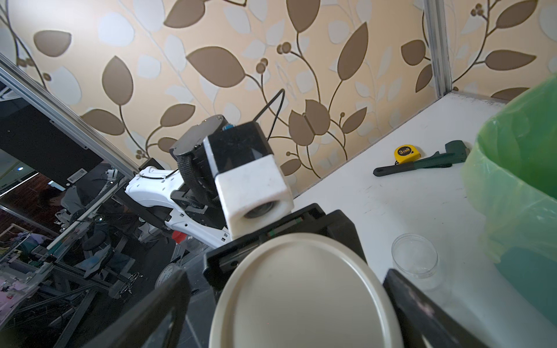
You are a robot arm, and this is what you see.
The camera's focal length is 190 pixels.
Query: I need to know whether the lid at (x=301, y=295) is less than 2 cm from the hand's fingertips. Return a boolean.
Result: true
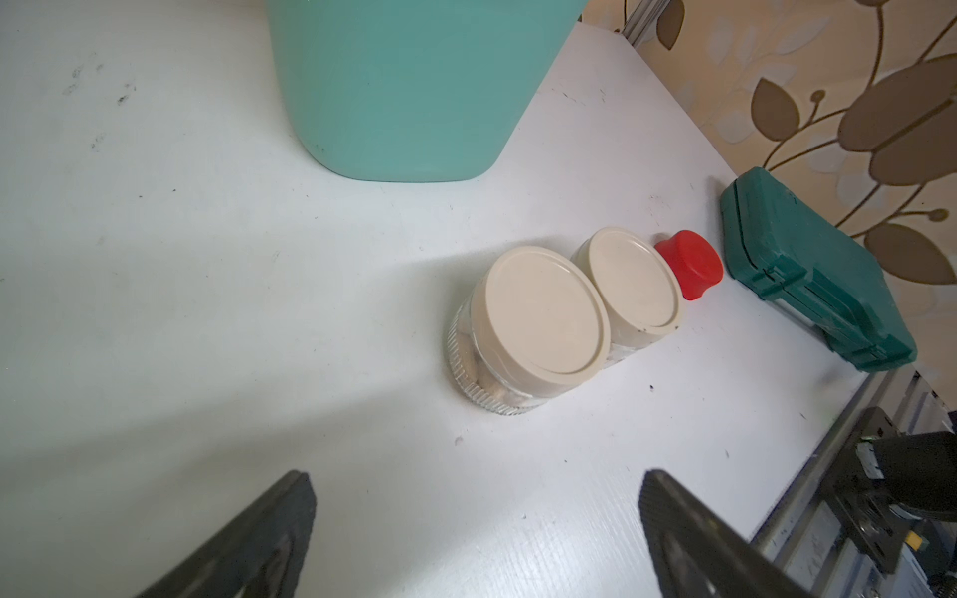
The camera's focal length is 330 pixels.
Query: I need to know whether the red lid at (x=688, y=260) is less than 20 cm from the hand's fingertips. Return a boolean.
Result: false
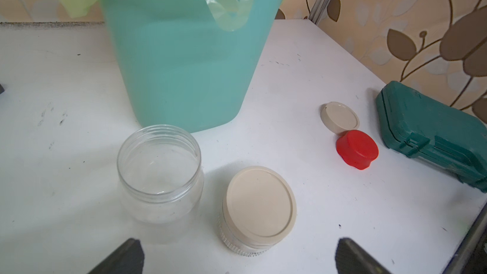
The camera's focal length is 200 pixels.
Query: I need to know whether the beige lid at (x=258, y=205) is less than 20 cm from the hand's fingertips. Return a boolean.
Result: true
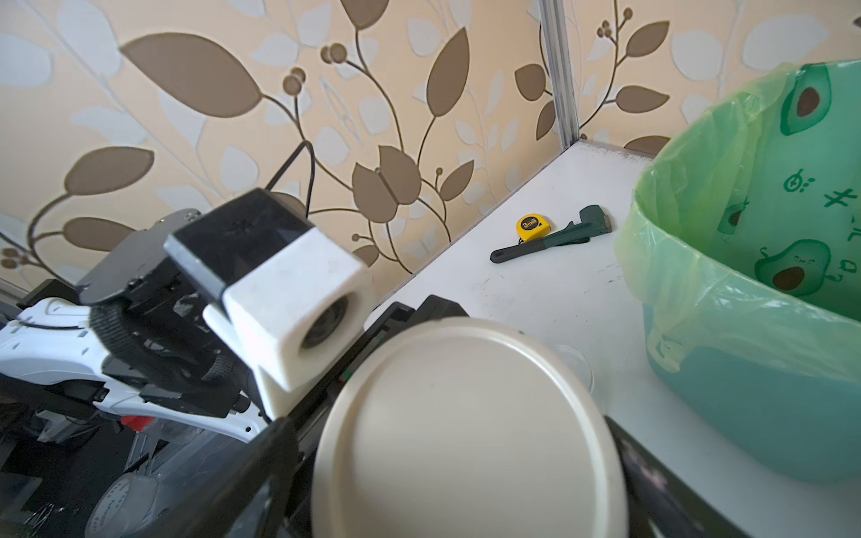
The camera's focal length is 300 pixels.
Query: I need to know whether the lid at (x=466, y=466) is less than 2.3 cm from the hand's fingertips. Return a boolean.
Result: true
